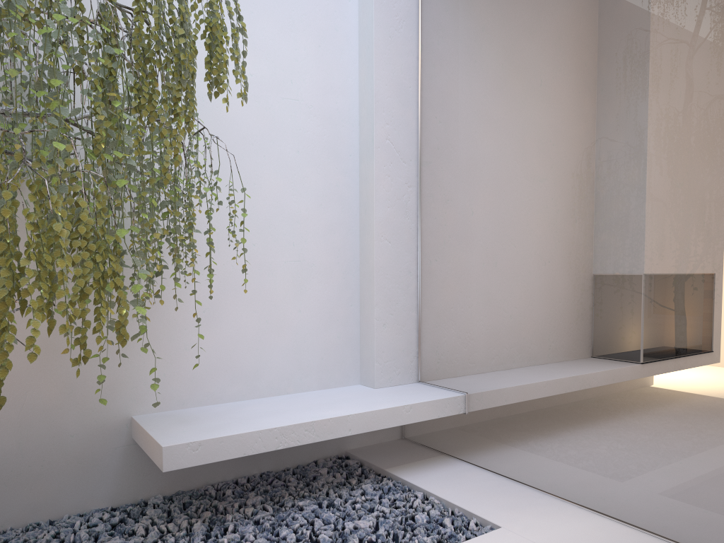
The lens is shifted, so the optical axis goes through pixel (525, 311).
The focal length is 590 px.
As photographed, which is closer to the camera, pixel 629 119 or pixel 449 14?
pixel 629 119

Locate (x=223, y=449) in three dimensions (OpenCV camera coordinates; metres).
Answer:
(-1.26, 0.57, 2.46)

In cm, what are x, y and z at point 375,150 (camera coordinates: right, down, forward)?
(-89, -92, 338)

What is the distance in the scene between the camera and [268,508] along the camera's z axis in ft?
9.00

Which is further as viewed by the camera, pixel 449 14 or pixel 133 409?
pixel 449 14

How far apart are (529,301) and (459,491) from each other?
3.19 ft

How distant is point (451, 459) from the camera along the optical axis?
11.1 feet

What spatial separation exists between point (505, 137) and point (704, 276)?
1.34 meters

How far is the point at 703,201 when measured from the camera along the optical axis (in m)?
2.16

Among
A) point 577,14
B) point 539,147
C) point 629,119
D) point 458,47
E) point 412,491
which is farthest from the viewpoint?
point 458,47

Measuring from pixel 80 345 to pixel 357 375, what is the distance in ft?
6.71

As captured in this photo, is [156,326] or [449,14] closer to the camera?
[156,326]

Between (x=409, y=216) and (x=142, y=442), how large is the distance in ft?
5.77

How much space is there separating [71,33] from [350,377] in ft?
7.51

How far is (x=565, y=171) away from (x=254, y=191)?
1.68m

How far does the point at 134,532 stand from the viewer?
2.51m

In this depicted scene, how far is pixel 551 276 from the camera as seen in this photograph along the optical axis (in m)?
2.76

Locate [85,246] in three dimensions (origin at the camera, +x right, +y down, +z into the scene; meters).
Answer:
(-1.10, -0.16, 1.47)

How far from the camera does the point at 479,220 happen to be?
3.15m

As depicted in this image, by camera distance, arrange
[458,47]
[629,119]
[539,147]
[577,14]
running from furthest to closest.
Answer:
[458,47] → [539,147] → [577,14] → [629,119]

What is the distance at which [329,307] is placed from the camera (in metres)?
3.44

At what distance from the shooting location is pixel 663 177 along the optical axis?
2.28 meters

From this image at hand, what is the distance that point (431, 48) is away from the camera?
11.3 ft
